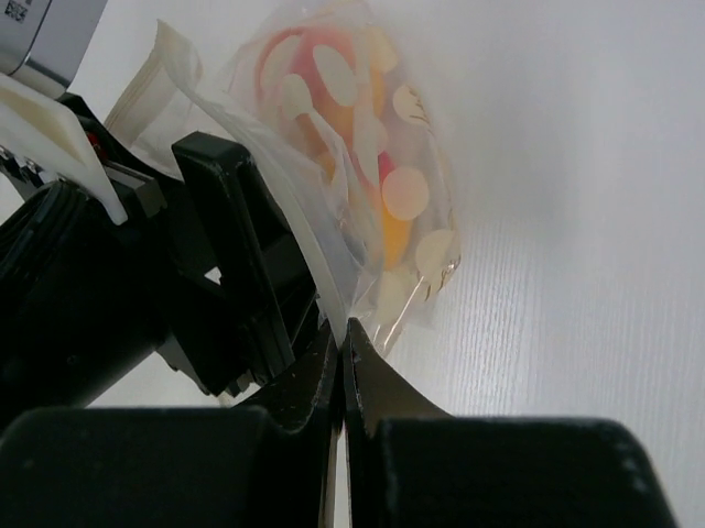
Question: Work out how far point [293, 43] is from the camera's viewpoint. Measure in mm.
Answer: 297 mm.

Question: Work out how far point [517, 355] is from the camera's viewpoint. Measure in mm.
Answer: 293 mm.

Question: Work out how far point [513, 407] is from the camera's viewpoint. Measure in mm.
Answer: 295 mm.

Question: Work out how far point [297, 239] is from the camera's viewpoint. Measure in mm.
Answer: 156 mm.

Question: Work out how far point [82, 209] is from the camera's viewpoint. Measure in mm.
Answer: 121 mm.

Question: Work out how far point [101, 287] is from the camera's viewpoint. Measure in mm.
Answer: 127 mm.

